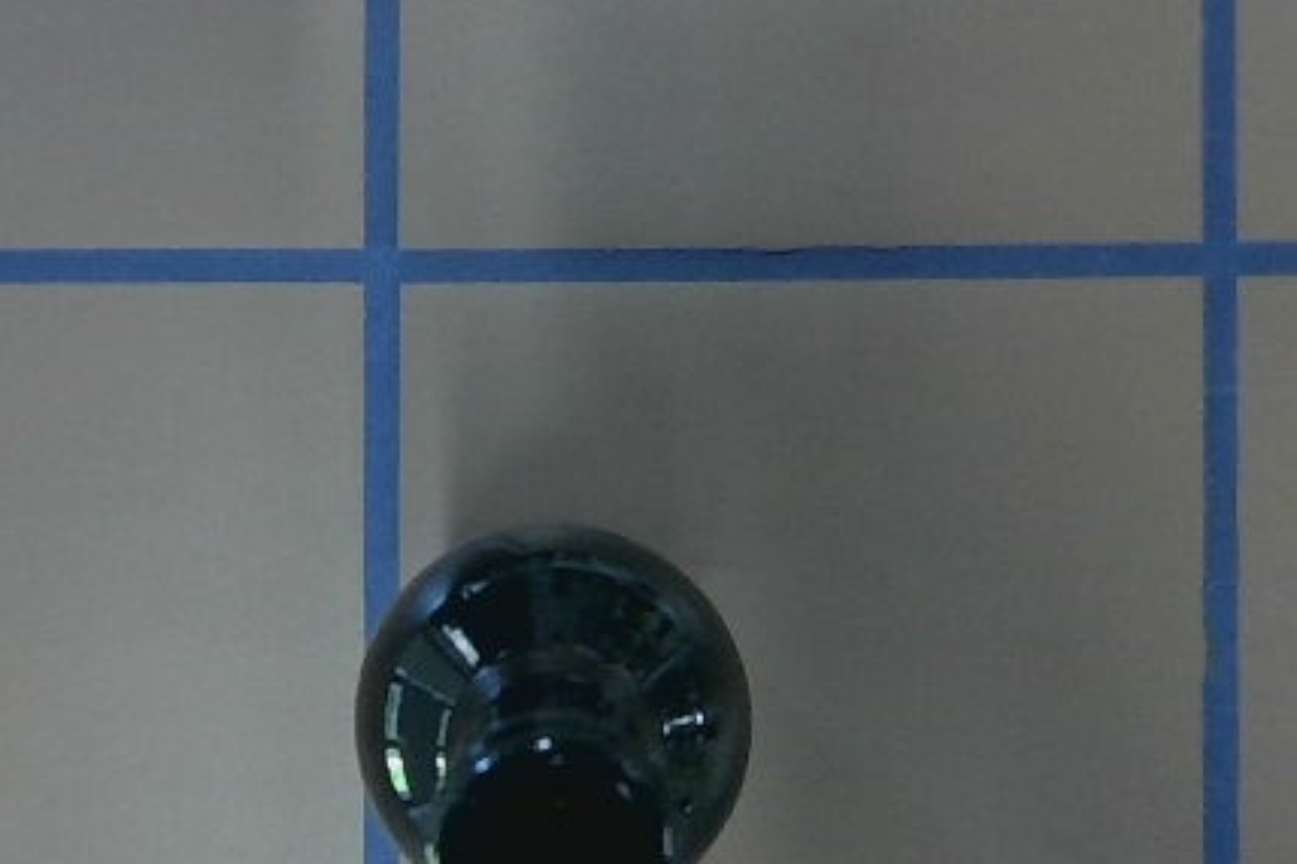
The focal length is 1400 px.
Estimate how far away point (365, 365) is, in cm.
40.4
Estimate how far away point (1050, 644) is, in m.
0.401
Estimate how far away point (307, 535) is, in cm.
40.4
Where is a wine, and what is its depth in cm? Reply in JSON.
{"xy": [556, 777], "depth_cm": 15.4}
